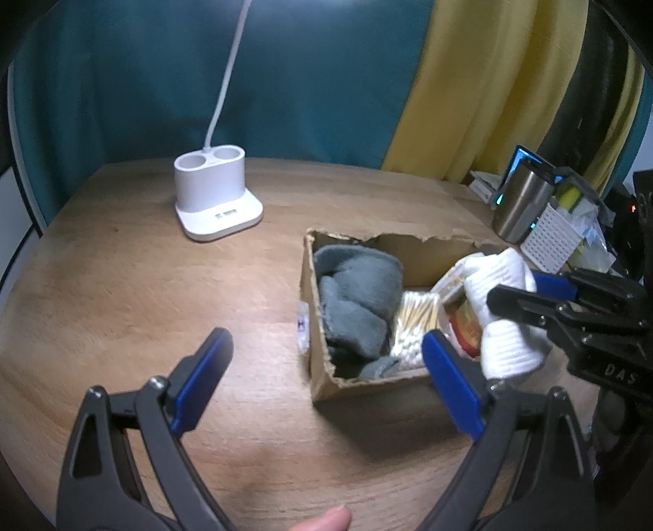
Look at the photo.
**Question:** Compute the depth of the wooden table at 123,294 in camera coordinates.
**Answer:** 18.7 cm

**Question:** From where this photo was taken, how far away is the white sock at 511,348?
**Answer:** 11.0 cm

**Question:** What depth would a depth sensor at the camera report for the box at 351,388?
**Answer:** 12.5 cm

